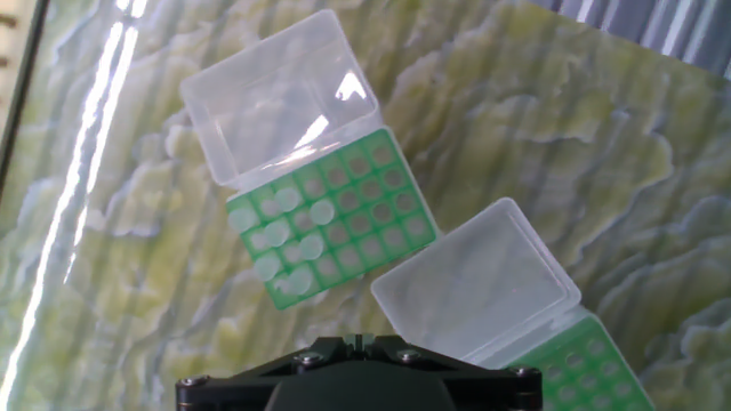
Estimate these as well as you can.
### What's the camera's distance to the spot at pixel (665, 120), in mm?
458 mm

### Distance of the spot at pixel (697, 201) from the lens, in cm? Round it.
46 cm

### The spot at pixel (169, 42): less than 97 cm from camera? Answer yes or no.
yes

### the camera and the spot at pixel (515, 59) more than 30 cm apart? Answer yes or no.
yes

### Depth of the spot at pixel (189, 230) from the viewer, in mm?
486 mm

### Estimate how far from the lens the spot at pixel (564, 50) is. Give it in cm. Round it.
46 cm

